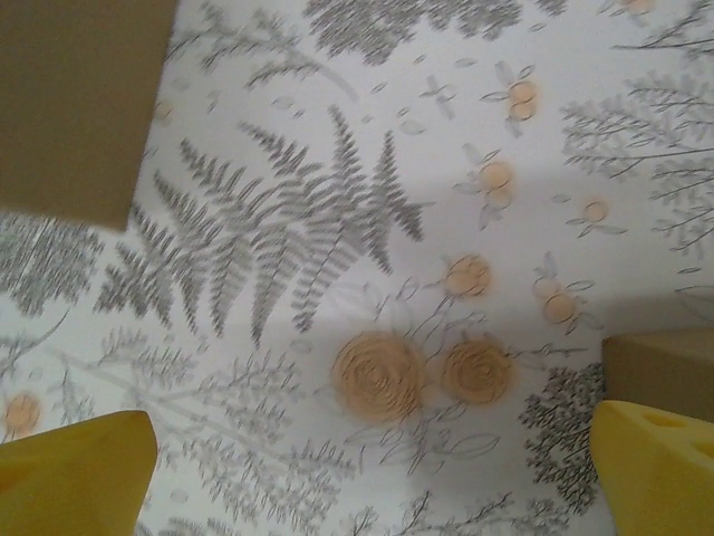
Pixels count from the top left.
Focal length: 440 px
- estimated depth of the surface at (413, 211) (cm): 18.8
- spatial distance the surface at (288, 490) to the surface at (630, 197) (cm): 19.2
- the surface at (288, 490) camera distance (cm): 19.1
- camera range to the surface at (216, 460) (cm): 19.6
- far object the surface at (0, 366) vs the surface at (630, 197): surface at (0, 366)
- the surface at (683, 235) observed depth (cm): 17.3
- the surface at (256, 372) depth (from camera) (cm): 19.5
